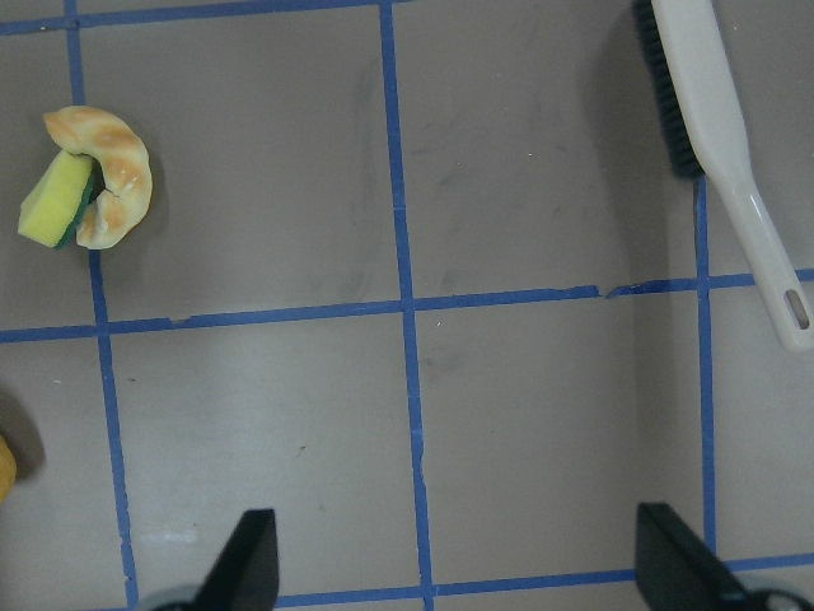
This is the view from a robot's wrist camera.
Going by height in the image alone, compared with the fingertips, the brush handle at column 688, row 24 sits higher.
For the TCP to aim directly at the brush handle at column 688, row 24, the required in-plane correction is 18.0 cm right and 22.9 cm up.
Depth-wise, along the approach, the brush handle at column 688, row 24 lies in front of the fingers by 26.5 cm.
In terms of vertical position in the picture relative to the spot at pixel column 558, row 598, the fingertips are further up.
